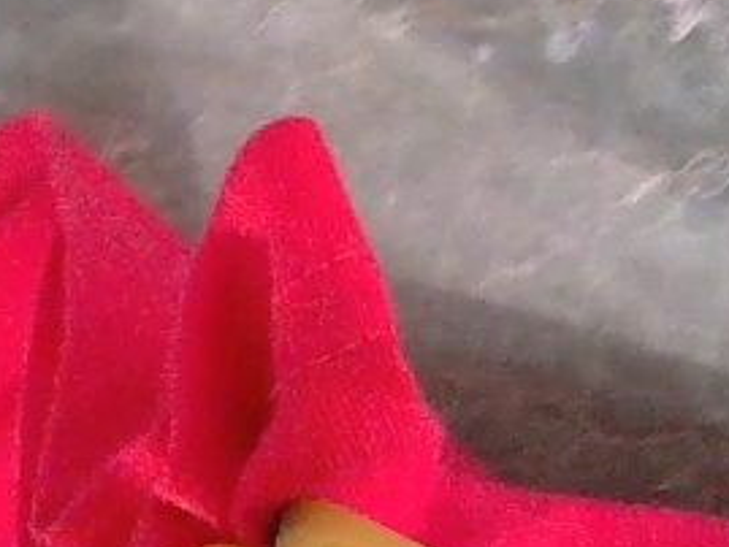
For this image, determine the depth of the spot at (x=79, y=345). Answer in mm.
It's roughly 163 mm from the lens.
For this image, determine the depth of the spot at (x=578, y=477). Answer in mm.
It's roughly 219 mm from the lens.
For this image, determine the depth of the spot at (x=378, y=242). Answer in mm.
It's roughly 194 mm from the lens.
For this image, determine the depth of the spot at (x=632, y=418). Answer in mm.
It's roughly 219 mm from the lens.
For this image, determine the depth of the spot at (x=277, y=1). Answer in mm.
It's roughly 178 mm from the lens.
For this image, determine the depth of the spot at (x=55, y=106). Answer in mm.
It's roughly 171 mm from the lens.
What distance is the spot at (x=529, y=453) from the camera at (mm)?
214 mm.
